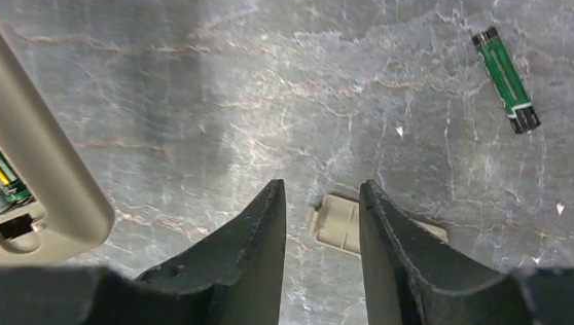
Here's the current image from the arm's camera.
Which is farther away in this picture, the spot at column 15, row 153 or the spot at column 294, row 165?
the spot at column 294, row 165
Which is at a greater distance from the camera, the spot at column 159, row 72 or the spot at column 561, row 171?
the spot at column 159, row 72
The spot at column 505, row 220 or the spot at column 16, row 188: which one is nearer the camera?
the spot at column 16, row 188
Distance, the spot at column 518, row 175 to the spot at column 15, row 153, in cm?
18.1 centimetres
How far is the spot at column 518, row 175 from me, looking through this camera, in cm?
17.5 centimetres
